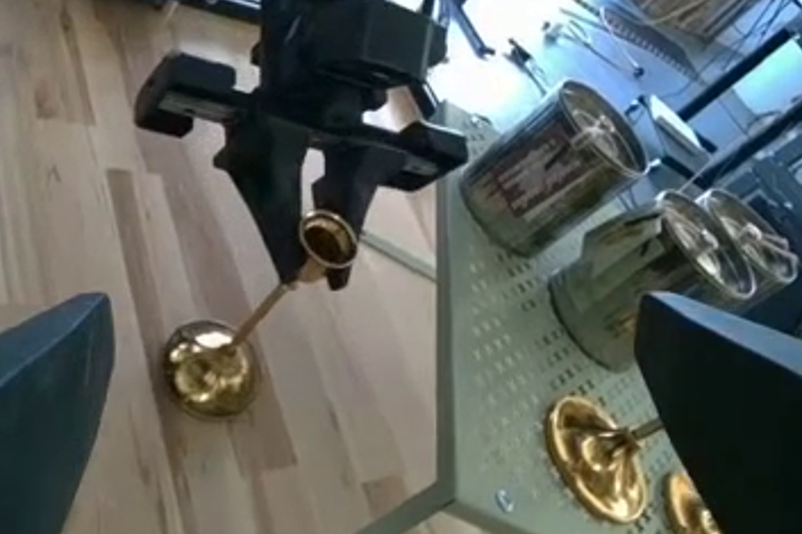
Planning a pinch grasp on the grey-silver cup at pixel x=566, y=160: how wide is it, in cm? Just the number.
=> 6.7
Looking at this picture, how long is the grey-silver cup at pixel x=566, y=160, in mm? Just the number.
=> 114
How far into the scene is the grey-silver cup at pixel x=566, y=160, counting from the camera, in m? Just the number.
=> 0.429
